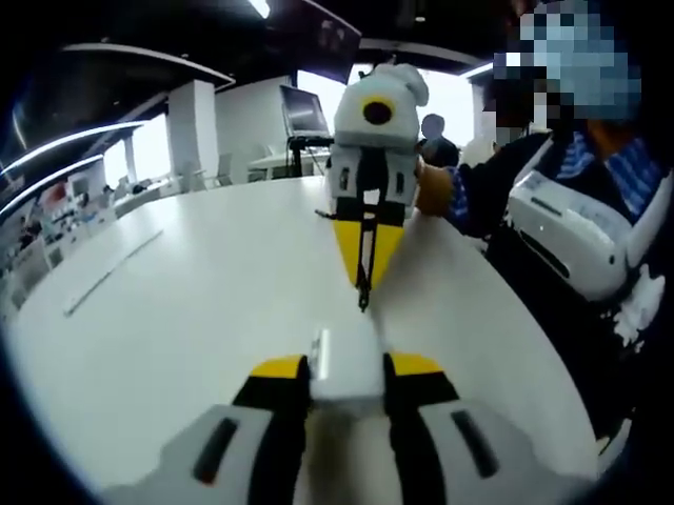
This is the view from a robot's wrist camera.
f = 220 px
### Which has the larger depth value, pixel (421, 374) or pixel (210, 181)?
pixel (210, 181)

### Check whether the distance from the camera to pixel (191, 359) exceeds 290 mm.
nope

### Estimate how far from the lens pixel (189, 242) is. Report lengths in mm.
312

### Work out how far pixel (398, 211) is from the camera's viewpoint. Report lengths in mm.
169

### Depth of pixel (469, 194) from the viewer in mm?
330

